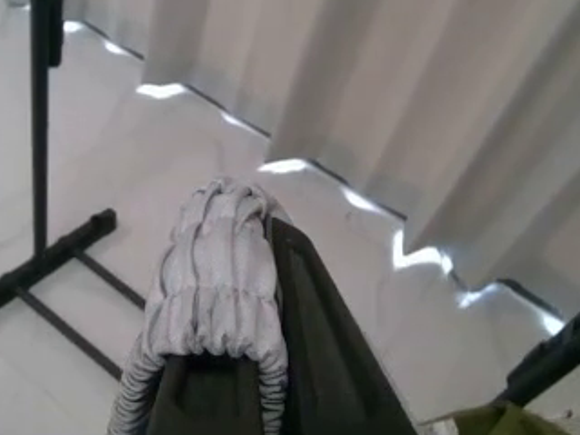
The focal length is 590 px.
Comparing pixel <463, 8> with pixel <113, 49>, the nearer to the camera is pixel <463, 8>.
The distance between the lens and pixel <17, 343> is 964 mm.
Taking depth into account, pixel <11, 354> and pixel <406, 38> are 983 mm apart.
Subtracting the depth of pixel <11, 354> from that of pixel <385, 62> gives 360 mm.
